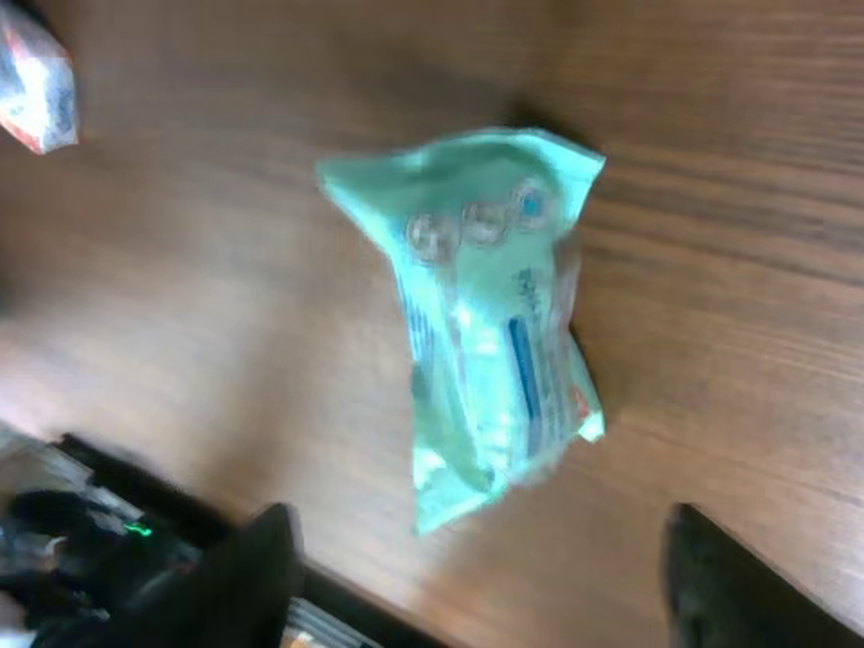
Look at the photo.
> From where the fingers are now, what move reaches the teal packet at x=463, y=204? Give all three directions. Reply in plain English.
The displacement from the fingertips to the teal packet at x=463, y=204 in the end-effector frame is 3 mm left, 34 mm up and 87 mm forward.
